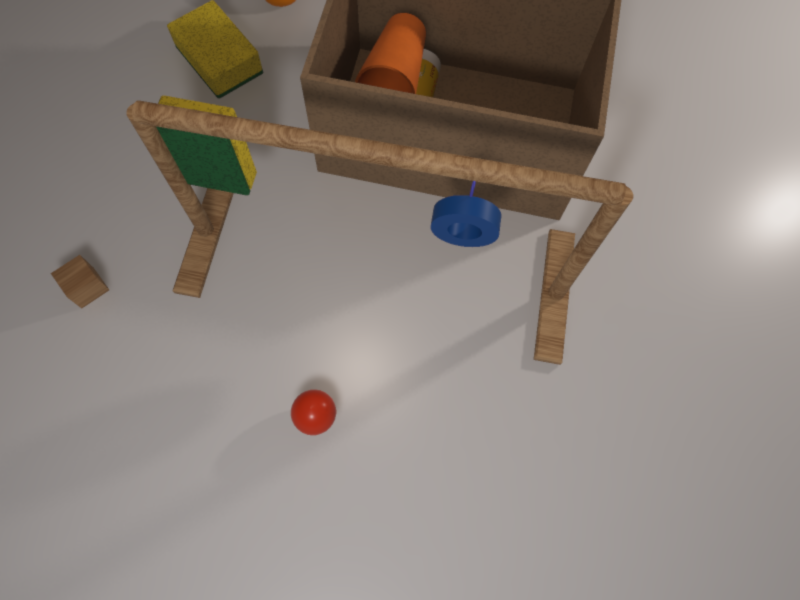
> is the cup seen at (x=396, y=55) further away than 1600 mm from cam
No.
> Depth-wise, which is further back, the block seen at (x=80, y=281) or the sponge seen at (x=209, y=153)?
The block.
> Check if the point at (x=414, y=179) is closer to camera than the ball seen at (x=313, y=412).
No.
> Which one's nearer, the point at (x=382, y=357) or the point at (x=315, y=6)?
The point at (x=382, y=357).
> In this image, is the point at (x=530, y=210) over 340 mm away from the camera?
Yes.
